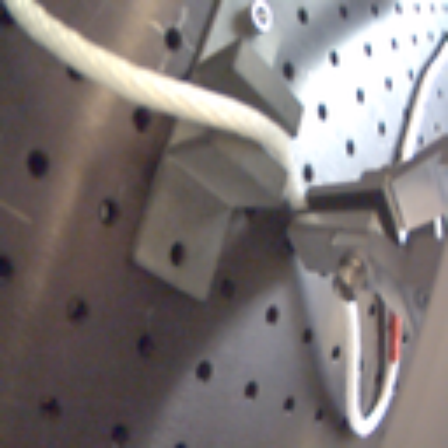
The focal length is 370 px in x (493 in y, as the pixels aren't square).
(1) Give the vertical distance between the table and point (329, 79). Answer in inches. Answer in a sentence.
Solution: Its height is 0.0 inches.
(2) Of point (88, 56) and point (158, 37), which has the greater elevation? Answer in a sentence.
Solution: Point (88, 56) is higher.
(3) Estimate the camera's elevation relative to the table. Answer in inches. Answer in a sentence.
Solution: The camera is at 4.3 inches.
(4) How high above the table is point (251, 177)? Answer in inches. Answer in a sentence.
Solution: Its height is 1.1 inches.
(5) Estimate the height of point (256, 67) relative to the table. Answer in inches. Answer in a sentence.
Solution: It's 1.1 inches up.
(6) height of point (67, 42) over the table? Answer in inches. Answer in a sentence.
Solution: Its height is 0.7 inches.
